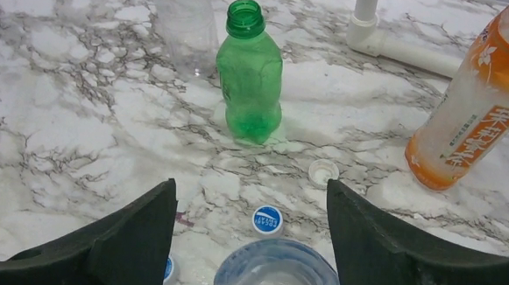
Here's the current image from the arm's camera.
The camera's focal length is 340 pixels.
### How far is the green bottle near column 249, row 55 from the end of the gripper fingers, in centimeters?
Estimated at 16.5 cm.

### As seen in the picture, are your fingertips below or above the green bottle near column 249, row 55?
The fingertips appear below the green bottle near column 249, row 55 in the picture.

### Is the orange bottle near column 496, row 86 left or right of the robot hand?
Should be right.

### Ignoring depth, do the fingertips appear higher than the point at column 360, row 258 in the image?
Yes.

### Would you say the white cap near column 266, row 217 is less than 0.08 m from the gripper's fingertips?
no

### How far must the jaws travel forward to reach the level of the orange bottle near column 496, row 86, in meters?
That'd be 0.093 m.

